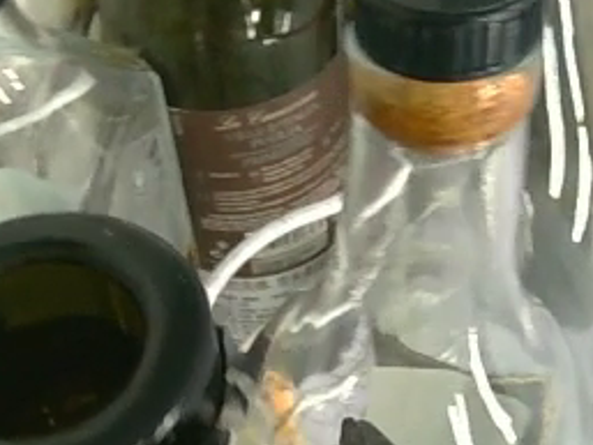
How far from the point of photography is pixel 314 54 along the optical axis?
0.272 metres

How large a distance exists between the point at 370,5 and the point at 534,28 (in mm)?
23

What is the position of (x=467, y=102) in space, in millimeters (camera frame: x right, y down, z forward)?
(24, -17, 134)

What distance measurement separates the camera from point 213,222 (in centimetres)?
30.3

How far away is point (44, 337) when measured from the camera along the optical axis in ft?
0.320

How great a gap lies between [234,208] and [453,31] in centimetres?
17.6

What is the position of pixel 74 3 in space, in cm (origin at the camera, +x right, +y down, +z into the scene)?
(-7.1, -6.9, 29.2)

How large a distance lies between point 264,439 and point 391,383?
0.036m

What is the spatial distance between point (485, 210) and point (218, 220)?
0.154 metres

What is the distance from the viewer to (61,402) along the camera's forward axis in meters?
0.101

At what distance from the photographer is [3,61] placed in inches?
7.36

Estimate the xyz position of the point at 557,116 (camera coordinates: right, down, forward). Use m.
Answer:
(0.066, -0.026, 0.238)

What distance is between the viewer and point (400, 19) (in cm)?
13.0

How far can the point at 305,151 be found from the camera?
0.955 ft

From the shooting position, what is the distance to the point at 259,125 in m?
0.276

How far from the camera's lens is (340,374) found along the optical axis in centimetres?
19.5
